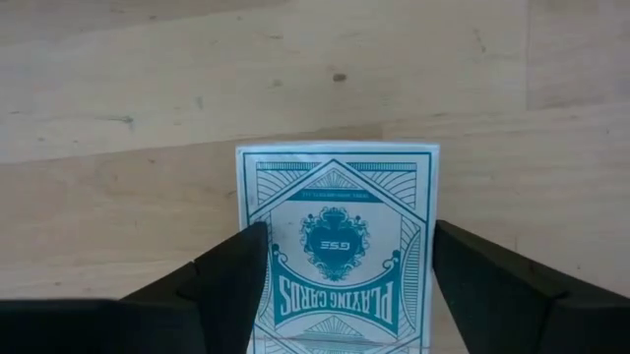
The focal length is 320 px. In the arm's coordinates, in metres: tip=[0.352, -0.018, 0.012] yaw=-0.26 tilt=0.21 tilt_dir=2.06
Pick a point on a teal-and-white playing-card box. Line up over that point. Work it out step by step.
Teal-and-white playing-card box: at (342, 196)
Where the gripper would land: (346, 232)
Offset right in the image ≈ -0.001 m
Offset up in the image ≈ 0.016 m
Image right, in the arm's axes = (cos(yaw), sin(yaw)) = (cos(-0.26), sin(-0.26)) = (0.966, -0.257)
Image up, in the arm's axes = (-sin(yaw), cos(yaw)) = (0.257, 0.966)
Move = offset right × image right + offset up × image up = -0.001 × (0.966, -0.257) + 0.016 × (0.257, 0.966) = (0.003, 0.016) m
Goal = tip + move = (0.352, -0.018) + (0.003, 0.016) = (0.355, -0.002) m
Distance to move = √(0.003² + 0.016²) = 0.016 m
Already lined up (within 0.02 m)? 0.016 < 0.02, so yes
